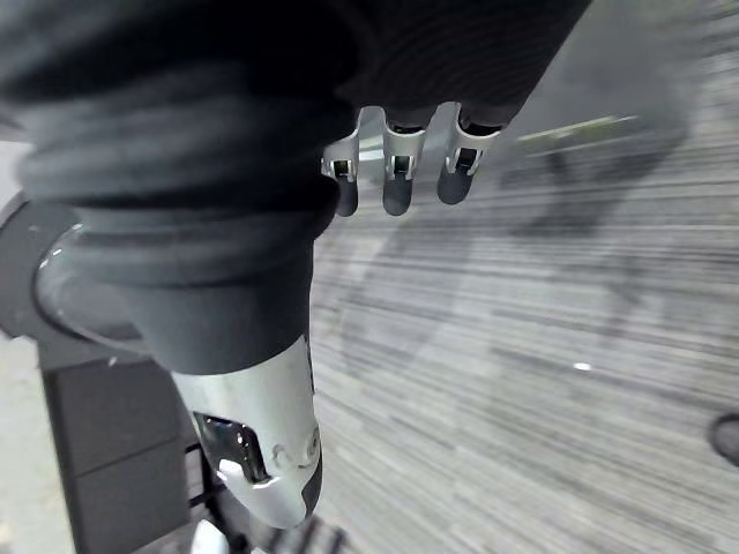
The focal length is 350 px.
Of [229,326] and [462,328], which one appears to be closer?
[229,326]

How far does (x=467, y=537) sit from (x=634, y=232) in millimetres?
658

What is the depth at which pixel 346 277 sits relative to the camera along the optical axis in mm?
864

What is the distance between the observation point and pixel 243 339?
6.2 centimetres

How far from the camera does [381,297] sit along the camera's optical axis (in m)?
0.79

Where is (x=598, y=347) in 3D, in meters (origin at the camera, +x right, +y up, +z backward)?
(0.340, -0.083, -0.493)

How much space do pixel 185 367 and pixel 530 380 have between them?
0.61 metres

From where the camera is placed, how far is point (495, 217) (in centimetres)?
56.8

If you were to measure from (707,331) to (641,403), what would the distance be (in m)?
0.12

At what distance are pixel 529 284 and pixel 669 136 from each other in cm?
24.4

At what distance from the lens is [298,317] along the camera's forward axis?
69 millimetres

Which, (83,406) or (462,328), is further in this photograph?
(83,406)

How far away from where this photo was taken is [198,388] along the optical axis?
68mm

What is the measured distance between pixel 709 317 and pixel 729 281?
47 millimetres

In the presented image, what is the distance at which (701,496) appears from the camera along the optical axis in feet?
1.42

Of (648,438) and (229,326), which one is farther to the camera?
(648,438)

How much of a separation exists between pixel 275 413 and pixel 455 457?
29.08 inches

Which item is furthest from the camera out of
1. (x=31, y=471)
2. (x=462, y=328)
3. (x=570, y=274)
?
(x=31, y=471)

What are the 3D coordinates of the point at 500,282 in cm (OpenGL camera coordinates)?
(23.6, 1.3, -58.1)

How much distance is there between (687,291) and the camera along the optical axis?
0.41 meters

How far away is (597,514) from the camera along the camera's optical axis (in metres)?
0.53

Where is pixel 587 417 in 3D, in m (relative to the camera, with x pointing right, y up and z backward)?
(0.341, -0.191, -0.519)

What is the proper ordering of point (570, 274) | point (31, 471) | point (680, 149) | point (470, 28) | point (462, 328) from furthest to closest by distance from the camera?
point (31, 471), point (462, 328), point (570, 274), point (680, 149), point (470, 28)
